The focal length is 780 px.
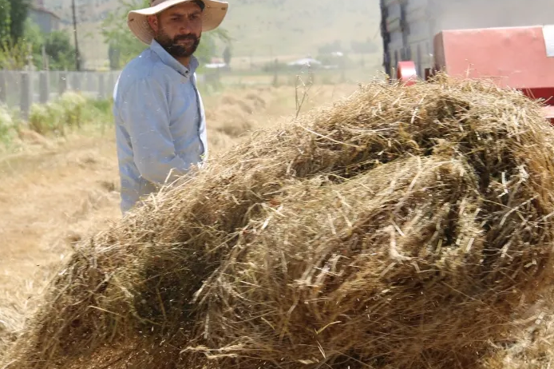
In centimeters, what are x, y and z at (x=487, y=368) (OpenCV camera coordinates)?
(83, 73, 305)

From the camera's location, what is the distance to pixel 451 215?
252 cm

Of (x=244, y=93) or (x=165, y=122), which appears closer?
(x=165, y=122)

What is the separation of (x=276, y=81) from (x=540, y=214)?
3217 centimetres

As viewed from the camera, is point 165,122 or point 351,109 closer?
point 351,109

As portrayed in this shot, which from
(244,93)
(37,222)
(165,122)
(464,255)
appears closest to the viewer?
(464,255)

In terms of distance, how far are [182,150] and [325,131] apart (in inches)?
37.7

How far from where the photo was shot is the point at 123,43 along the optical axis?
3156cm

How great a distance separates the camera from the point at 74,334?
3005 mm

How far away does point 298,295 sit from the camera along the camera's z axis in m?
2.53

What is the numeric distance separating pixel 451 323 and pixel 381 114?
0.81 metres

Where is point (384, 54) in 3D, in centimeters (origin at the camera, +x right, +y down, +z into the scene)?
(144, -175, 1037)

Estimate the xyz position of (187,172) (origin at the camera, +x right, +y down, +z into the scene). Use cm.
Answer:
(-40, -6, 347)

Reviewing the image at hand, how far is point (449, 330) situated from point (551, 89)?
9.38ft

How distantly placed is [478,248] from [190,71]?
192 centimetres

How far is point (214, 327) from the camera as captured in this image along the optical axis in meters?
2.74

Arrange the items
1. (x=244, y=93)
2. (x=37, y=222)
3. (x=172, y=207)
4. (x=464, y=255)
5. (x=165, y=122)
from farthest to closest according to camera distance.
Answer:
1. (x=244, y=93)
2. (x=37, y=222)
3. (x=165, y=122)
4. (x=172, y=207)
5. (x=464, y=255)

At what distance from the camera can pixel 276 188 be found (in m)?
2.89

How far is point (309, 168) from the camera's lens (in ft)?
9.60

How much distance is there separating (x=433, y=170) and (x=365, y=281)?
1.44 feet

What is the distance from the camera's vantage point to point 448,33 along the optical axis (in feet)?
17.0

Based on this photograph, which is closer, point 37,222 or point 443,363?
point 443,363

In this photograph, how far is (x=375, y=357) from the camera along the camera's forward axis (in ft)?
8.91
